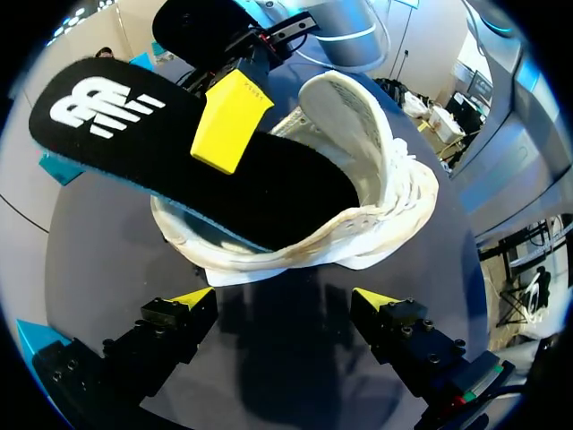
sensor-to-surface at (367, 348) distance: 6.1 inches
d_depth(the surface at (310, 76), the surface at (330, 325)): 7.6 inches
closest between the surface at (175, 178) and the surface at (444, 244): the surface at (175, 178)
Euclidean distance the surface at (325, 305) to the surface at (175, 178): 6.8 inches
